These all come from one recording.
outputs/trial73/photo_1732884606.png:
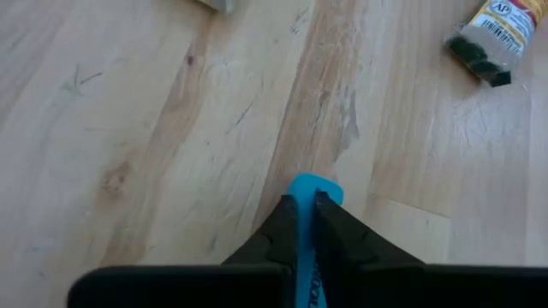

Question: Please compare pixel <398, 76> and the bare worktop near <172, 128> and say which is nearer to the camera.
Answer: bare worktop near <172, 128>

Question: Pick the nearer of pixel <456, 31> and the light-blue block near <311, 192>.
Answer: light-blue block near <311, 192>

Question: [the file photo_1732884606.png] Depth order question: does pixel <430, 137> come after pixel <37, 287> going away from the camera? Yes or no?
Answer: yes

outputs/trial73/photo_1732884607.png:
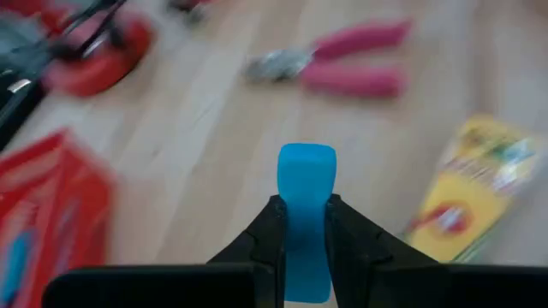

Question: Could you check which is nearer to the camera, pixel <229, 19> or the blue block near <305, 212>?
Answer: blue block near <305, 212>

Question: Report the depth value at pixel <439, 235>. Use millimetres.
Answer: 135

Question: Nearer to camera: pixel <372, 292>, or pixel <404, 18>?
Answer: pixel <372, 292>

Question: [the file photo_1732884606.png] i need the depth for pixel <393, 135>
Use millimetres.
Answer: 123

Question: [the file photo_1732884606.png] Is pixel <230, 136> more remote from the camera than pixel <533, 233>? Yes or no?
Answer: no

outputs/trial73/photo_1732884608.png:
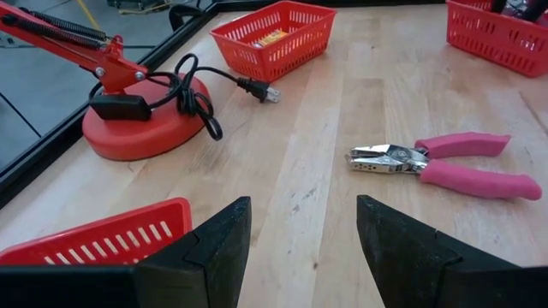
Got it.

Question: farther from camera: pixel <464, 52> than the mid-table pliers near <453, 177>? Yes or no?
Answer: yes

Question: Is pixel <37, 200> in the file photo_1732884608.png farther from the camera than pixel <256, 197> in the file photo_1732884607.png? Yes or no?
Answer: yes

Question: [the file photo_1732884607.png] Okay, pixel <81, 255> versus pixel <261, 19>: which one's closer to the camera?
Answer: pixel <81, 255>

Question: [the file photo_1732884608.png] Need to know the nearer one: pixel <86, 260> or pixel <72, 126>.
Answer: pixel <86, 260>

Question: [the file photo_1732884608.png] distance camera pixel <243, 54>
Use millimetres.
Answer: 369

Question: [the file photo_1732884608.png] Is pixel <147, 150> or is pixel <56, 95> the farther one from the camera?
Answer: pixel <56, 95>

